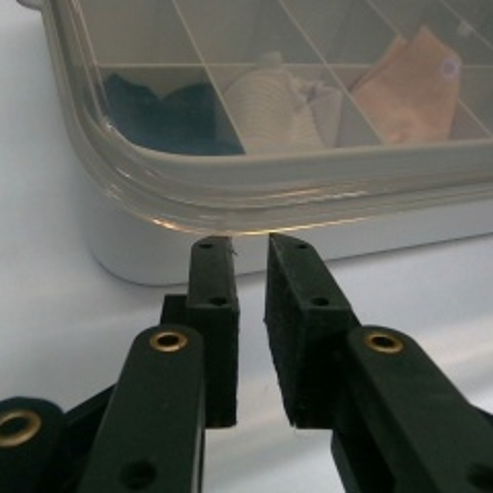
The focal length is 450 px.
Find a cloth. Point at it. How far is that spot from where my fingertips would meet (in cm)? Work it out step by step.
Where the fingertips would meet: at (244, 276), depth ≈ 11.4 cm
Cloth: at (405, 91), depth ≈ 21.4 cm
Ahead = object depth − fingertip depth = 21.4 − 11.4 = 10.0 cm
Right of the fingertips ≈ 8.7 cm
Down from the fingertips ≈ -8.2 cm
Total distance = √(ahead² + right² + down²) = √(10.0² + 8.7² + (-8.2)²) = 15.6 cm
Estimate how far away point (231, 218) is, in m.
0.138
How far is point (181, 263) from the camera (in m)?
0.170
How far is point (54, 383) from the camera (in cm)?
15.7
